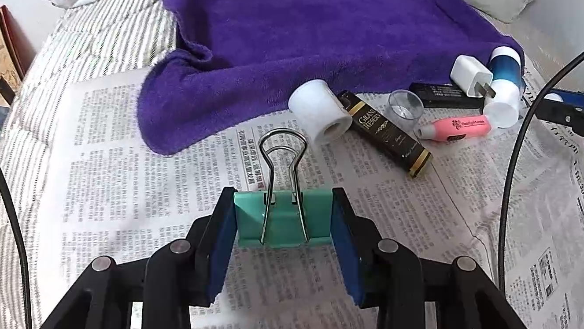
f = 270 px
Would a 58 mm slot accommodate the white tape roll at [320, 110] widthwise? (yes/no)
Yes.
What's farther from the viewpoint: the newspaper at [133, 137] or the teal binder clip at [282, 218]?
The newspaper.
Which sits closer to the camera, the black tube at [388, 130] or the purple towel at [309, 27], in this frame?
The black tube.
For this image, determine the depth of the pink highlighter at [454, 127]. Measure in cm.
About 17.2 cm.
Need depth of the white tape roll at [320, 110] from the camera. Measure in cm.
About 15.7 cm.
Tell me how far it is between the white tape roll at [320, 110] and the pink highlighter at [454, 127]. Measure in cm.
About 10.6 cm.
